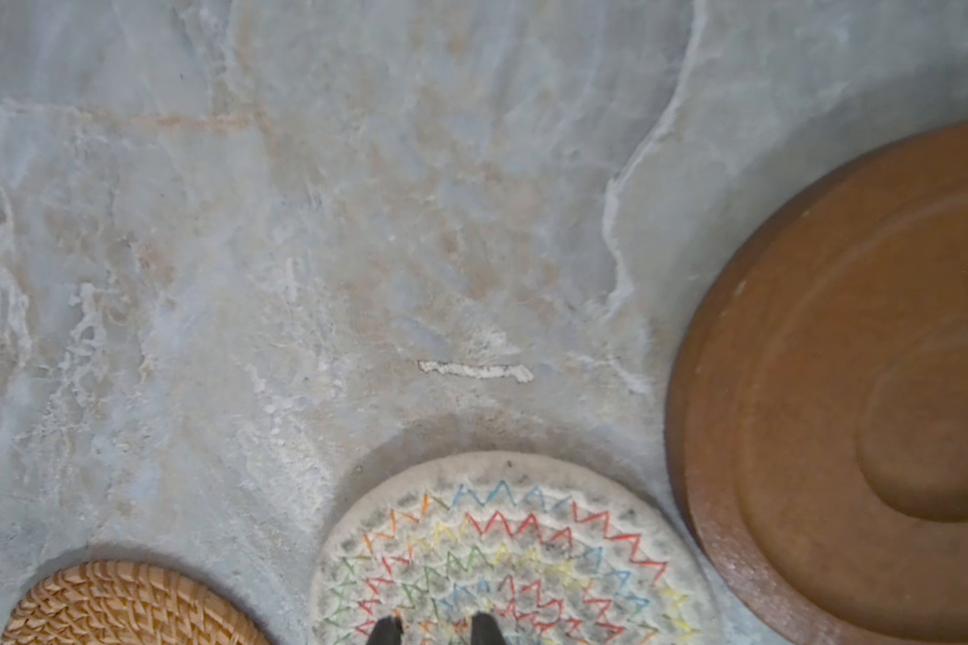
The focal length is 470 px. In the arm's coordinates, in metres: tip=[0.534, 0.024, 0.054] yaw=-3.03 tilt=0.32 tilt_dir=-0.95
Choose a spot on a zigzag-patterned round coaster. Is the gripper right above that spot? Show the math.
Zigzag-patterned round coaster: pixel (518, 592)
Where the gripper would land: (447, 564)
Gap right in the picture ≈ 0.018 m
Gap up in the picture ≈ -0.006 m
Picture right, in the arm's axes = (cos(yaw), sin(yaw)) = (cos(-3.03), sin(-3.03)) = (-0.994, -0.111)
Picture up, in the arm's axes = (-sin(yaw), cos(yaw)) = (0.111, -0.994)
Move = gap right * picture right + gap up * picture up = 0.018 * (-0.994, -0.111) + (-0.006) * (0.111, -0.994) = (-0.019, 0.004) m
Goal = tip + move = (0.534, 0.024) + (-0.019, 0.004) = (0.515, 0.028) m
Distance to move = sqrt((-0.019)^2 + 0.004^2) = 0.019 m
Lined up (within 0.02 m)? 0.019 < 0.02, so yes
